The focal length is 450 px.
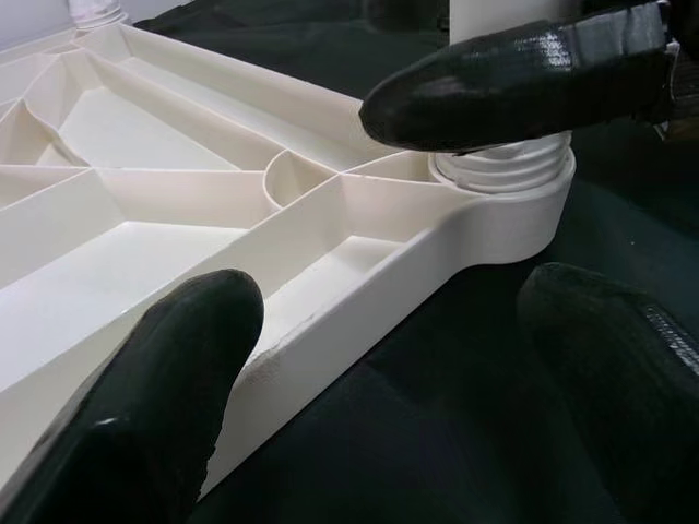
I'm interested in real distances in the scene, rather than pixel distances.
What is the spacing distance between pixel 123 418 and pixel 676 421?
2.22 inches

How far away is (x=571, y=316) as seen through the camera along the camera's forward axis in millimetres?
65

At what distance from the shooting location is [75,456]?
4.3 cm

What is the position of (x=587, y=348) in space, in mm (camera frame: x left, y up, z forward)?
(-33, -12, 61)

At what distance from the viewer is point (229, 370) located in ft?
0.229

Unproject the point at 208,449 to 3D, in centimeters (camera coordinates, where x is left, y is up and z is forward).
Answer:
(2.0, -2.7, 6.3)

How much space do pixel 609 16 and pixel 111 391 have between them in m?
0.076

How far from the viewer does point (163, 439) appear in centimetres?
4.9

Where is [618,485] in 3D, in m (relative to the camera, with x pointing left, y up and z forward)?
(-0.033, -0.027, 0.053)

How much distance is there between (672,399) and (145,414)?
56mm

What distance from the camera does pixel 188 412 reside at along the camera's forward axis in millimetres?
54

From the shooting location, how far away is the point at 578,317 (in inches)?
2.52

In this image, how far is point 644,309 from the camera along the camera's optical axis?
5.6 centimetres

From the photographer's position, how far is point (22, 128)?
0.504ft

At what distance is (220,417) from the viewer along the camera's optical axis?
67 millimetres

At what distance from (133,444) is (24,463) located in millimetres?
10
